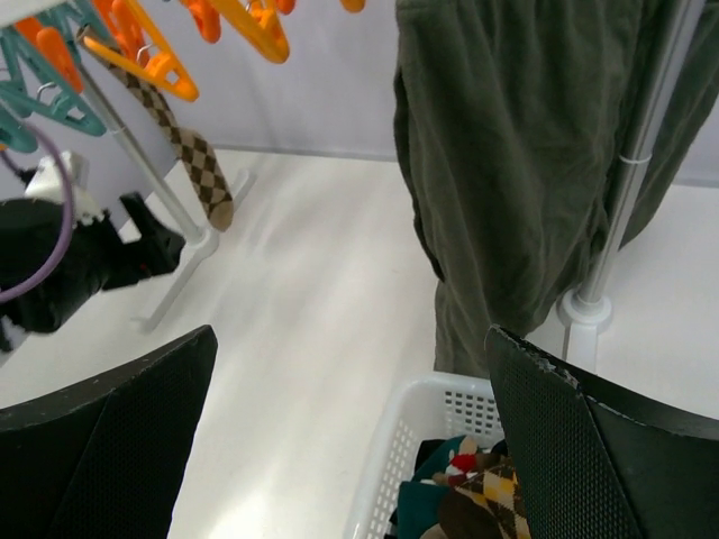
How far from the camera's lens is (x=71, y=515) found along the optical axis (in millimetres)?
74

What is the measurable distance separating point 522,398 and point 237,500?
0.491 meters

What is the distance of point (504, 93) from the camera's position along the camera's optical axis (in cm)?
23.0

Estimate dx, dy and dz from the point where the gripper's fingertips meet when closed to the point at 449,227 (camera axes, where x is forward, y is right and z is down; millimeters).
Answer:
(99, 55, -46)

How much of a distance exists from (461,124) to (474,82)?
0.021 metres

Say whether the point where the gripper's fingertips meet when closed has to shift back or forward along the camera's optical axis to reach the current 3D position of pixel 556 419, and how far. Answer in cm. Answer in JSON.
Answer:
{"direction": "back", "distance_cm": 5.2}

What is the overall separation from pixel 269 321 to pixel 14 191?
52.1 cm

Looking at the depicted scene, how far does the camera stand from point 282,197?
0.828m

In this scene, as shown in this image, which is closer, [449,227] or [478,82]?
[478,82]

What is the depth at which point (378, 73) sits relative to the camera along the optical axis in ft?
2.358

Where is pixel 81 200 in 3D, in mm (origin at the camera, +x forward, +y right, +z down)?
(442, -282, -74)

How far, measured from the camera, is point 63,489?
7.2 centimetres

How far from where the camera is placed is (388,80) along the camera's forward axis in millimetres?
721

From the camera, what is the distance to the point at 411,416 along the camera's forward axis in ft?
1.459

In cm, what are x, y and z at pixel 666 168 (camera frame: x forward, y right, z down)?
(46.0, 32.5, -11.0)

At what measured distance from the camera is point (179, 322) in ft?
2.273

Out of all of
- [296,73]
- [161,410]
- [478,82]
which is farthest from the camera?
[296,73]

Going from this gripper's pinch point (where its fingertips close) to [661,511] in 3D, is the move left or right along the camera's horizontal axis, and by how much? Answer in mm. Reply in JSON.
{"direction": "right", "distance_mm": 49}

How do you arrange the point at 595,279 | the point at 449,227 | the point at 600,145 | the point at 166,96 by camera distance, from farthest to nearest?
the point at 166,96
the point at 595,279
the point at 600,145
the point at 449,227

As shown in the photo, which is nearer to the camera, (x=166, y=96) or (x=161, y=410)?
(x=161, y=410)

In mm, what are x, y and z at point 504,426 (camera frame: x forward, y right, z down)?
(131, 43, 46)

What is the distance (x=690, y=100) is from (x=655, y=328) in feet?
0.875

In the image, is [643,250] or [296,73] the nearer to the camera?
[643,250]

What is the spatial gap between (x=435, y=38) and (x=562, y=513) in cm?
17.0

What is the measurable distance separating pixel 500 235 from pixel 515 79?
0.339 feet

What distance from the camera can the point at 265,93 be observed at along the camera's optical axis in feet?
2.768

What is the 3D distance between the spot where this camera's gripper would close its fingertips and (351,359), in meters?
0.450
